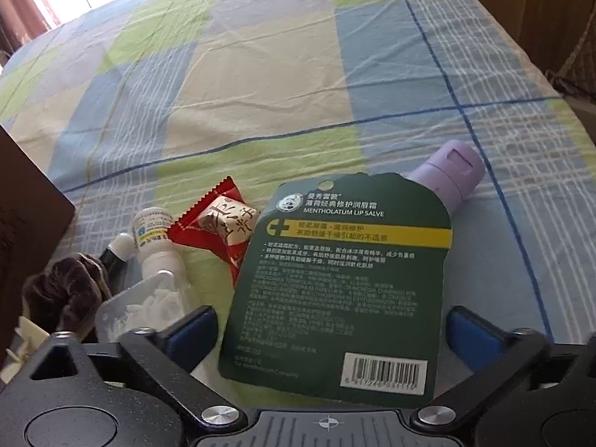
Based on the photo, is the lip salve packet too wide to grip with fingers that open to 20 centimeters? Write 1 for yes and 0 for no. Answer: 0
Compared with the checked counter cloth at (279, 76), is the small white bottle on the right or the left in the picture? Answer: left
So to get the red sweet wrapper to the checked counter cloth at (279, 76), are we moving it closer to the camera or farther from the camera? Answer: farther
